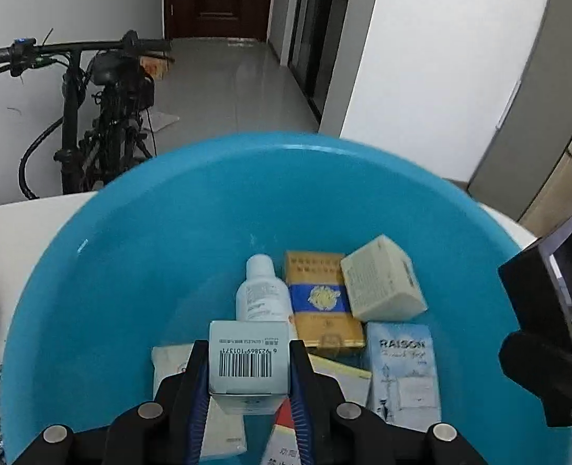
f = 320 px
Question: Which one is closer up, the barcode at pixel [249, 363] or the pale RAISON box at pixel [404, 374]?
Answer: The barcode

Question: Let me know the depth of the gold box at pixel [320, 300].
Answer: 23.7 centimetres

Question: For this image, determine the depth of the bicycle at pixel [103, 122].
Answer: 91.9 centimetres

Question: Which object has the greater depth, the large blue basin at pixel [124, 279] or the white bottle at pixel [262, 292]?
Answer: The white bottle

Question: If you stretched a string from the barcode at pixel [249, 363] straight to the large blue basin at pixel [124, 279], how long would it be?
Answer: 11.8 centimetres

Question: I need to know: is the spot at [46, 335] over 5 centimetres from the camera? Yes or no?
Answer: Yes

